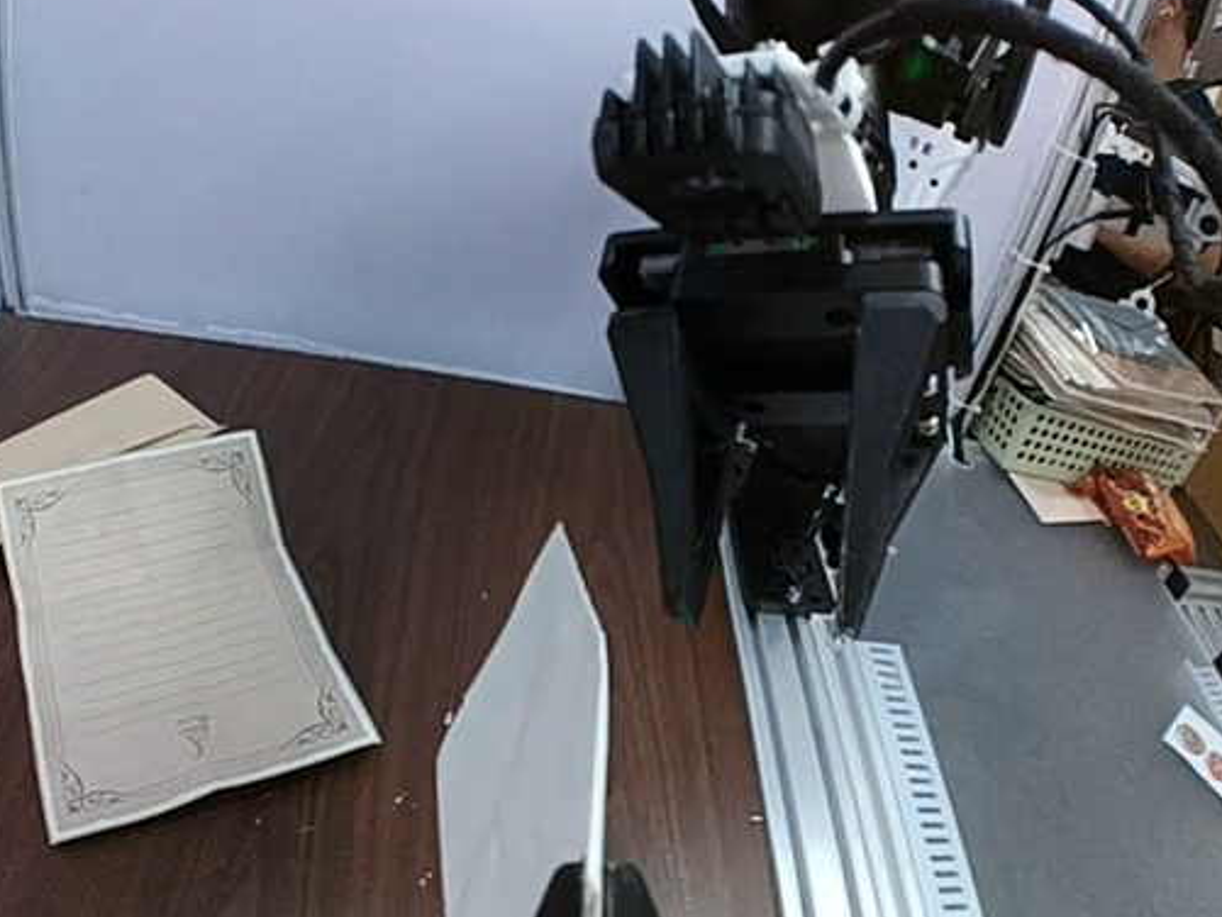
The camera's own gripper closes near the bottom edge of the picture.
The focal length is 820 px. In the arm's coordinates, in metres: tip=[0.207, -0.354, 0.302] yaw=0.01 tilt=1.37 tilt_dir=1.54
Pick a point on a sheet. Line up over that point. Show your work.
Sheet: at (186, 679)
Where the gripper would land: below the picture
Offset right in the picture ≈ -0.188 m
Offset up in the picture ≈ 0.224 m
Picture right, in the arm's axes = (cos(yaw), sin(yaw)) = (cos(0.01), sin(0.01)) = (1.000, 0.010)
Picture up, in the arm's axes = (-sin(yaw), cos(yaw)) = (-0.010, 1.000)
Move = offset right · picture right + offset up · picture up = -0.188 · (1.000, 0.010) + 0.224 · (-0.010, 1.000) = (-0.190, 0.222) m
Target = tip + move = (0.207, -0.354) + (-0.190, 0.222) = (0.017, -0.132) m
Distance to move = √((-0.190)² + 0.222²) = 0.292 m
Lined up before the move (within 0.02 m)? 0.292 ≥ 0.02, so no
